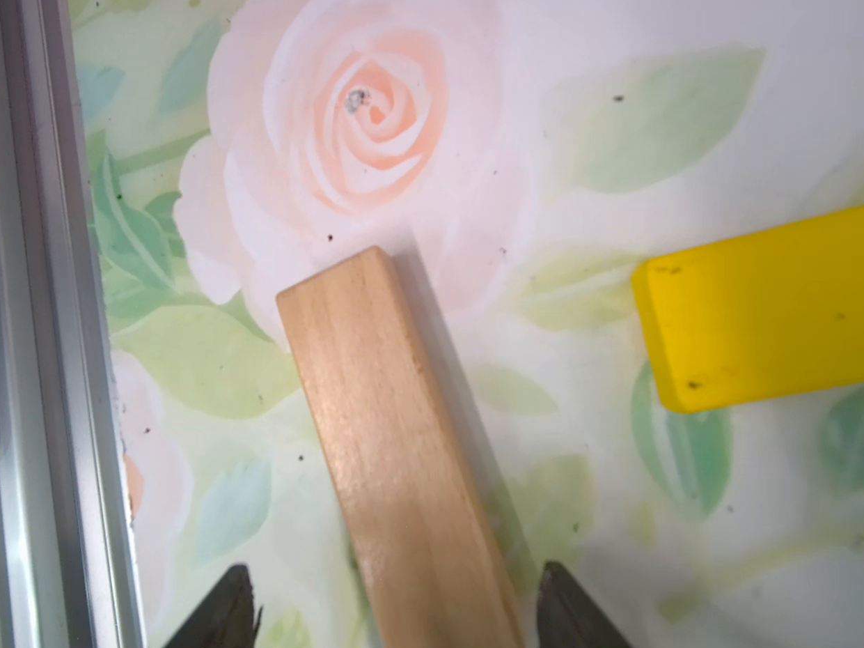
Input: Can you tell me the distance from the gripper's fingers to the pale wood block at pixel (395, 456)? Roughly is fine.
Output: 0.02 m.
